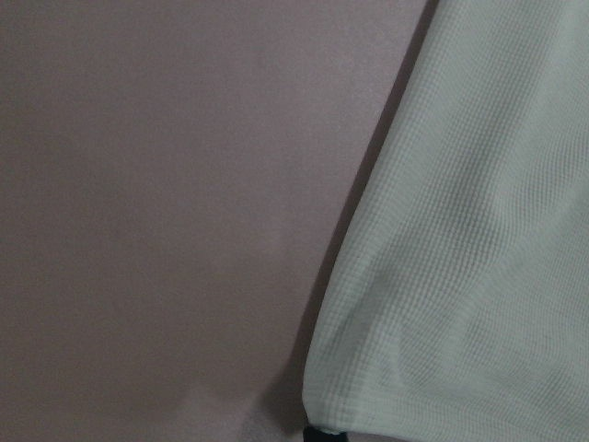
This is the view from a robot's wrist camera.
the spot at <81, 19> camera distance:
136 millimeters
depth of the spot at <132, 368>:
141 millimeters
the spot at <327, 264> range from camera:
166 millimeters
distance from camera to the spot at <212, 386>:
150 millimeters
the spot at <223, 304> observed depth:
151 millimeters
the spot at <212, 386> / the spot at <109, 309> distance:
44 millimeters
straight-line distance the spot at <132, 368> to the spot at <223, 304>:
36 millimeters
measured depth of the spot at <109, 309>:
138 millimeters
